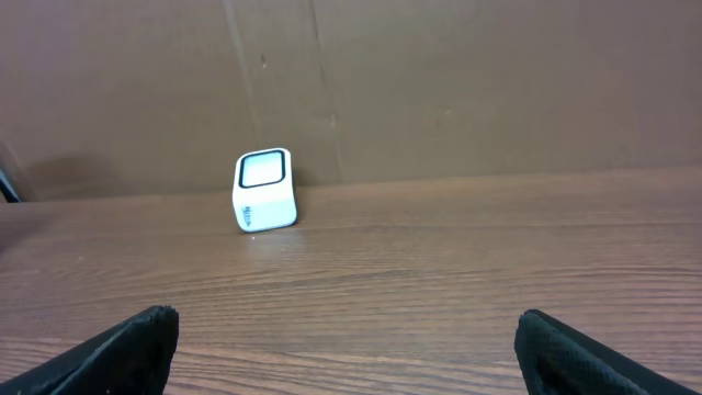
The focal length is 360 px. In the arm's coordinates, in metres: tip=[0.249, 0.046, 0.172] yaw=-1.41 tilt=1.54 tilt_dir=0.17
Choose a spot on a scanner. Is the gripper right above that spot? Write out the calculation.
Scanner: at (264, 190)
Going straight down, the gripper lands: below the picture
Error right in the picture ~ -0.140 m
Error up in the picture ~ 0.386 m
Picture right, in the arm's axes = (cos(yaw), sin(yaw)) = (cos(-1.41), sin(-1.41)) = (0.160, -0.987)
Picture up, in the arm's axes = (-sin(yaw), cos(yaw)) = (0.987, 0.160)
Move = error right * picture right + error up * picture up = -0.140 * (0.160, -0.987) + 0.386 * (0.987, 0.160) = (0.359, 0.200) m
Target = tip + move = (0.249, 0.046) + (0.359, 0.200) = (0.608, 0.246) m
Length of the move = sqrt(0.359**2 + 0.200**2) = 0.411 m
Lined up (within 0.02 m)? 0.411 >= 0.02, so no
